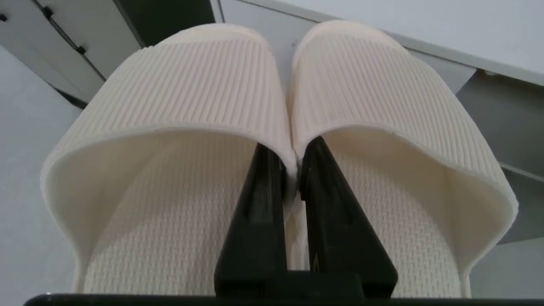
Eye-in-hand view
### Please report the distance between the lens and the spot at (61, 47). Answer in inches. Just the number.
21.8

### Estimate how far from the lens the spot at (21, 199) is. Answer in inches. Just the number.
40.9

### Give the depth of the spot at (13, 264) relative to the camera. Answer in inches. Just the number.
36.7

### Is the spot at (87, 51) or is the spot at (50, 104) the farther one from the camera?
spot at (50, 104)

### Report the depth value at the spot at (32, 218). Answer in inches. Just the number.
39.6

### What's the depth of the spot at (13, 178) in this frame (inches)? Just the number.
42.4

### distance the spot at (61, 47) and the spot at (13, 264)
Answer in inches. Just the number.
33.1

